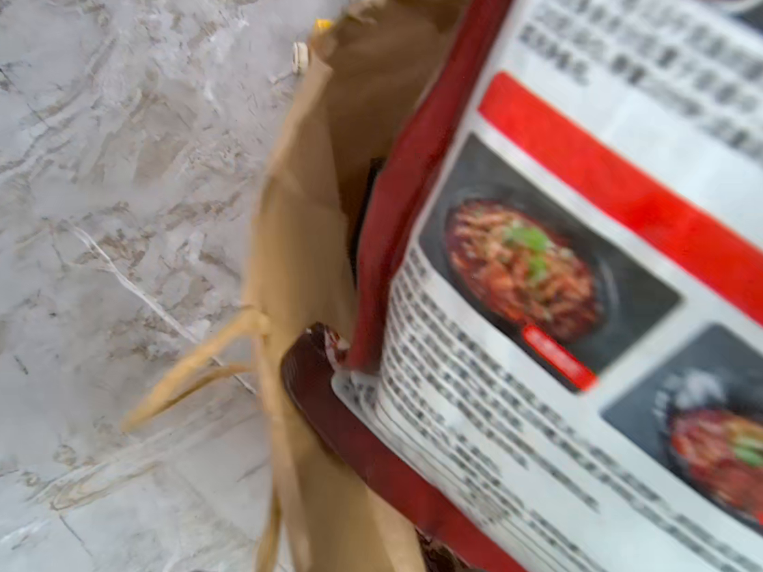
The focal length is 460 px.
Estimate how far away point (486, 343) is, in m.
0.089
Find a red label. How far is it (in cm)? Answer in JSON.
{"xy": [556, 355], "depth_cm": 8.3}
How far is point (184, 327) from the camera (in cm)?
37.5
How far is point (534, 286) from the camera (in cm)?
8.1
